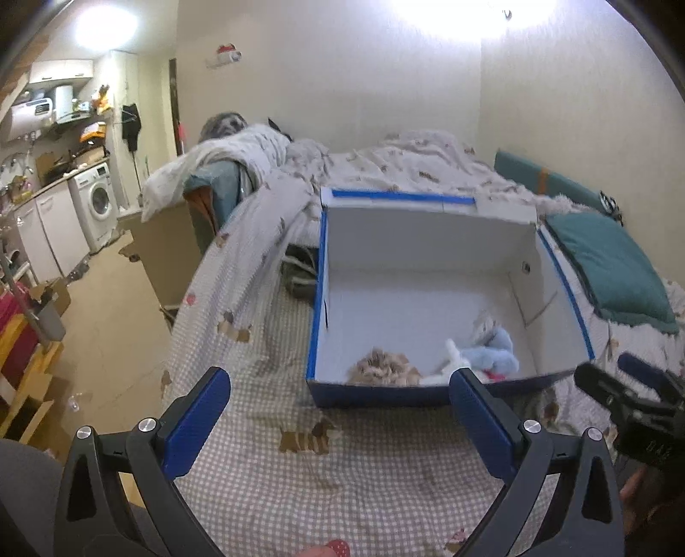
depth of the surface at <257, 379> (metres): 0.31
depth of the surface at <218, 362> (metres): 0.33
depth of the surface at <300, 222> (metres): 0.66
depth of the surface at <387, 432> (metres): 0.26
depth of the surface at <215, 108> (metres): 1.23
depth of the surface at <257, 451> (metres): 0.24
